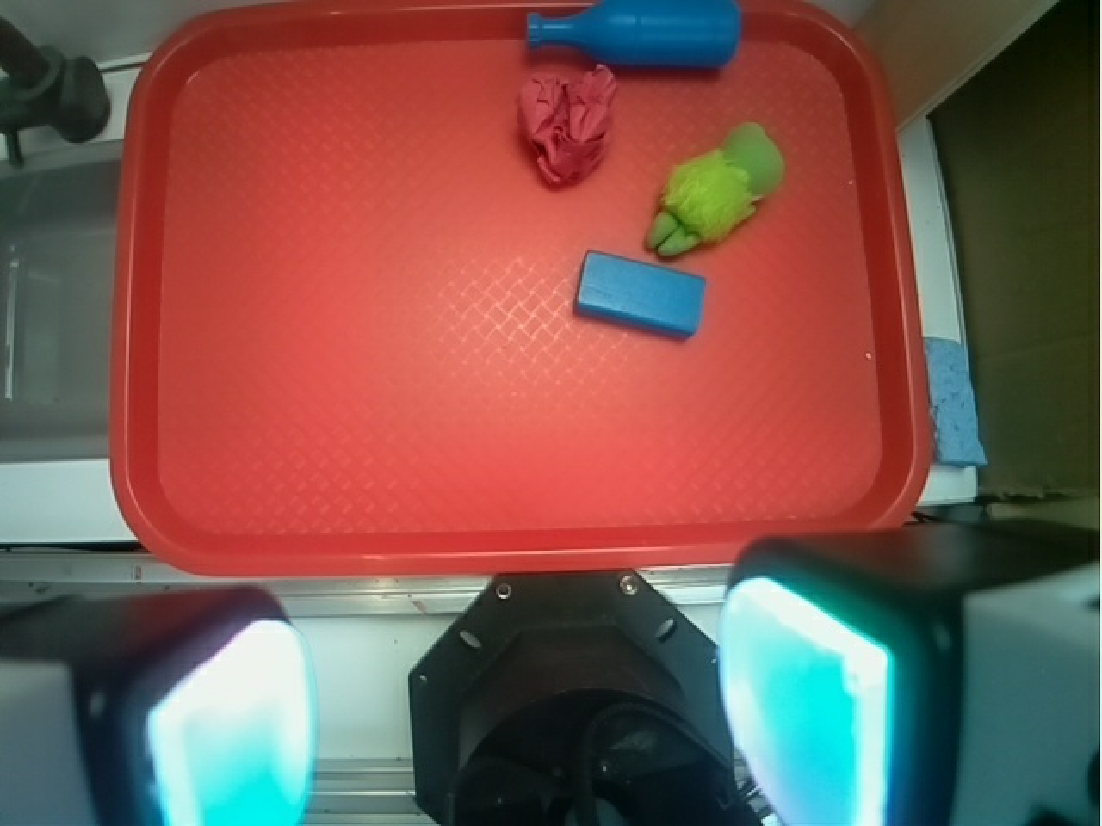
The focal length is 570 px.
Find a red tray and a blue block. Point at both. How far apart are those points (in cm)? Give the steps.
Red tray: at (345, 449), depth ≈ 28.5 cm
Blue block: at (639, 293), depth ≈ 27.7 cm
Difference across the image ≈ 16.6 cm
Depth difference = 28.5 − 27.7 = 0.8 cm
Straight-line distance = √(difference across the image² + depth difference²) = √(16.6² + 0.8²) = 16.6 cm
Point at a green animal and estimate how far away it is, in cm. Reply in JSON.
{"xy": [715, 188], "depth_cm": 26.7}
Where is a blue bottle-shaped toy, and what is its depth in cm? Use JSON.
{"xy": [643, 33], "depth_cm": 27.8}
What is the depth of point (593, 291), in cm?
27.7
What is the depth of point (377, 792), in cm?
27.7
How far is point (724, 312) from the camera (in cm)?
29.3
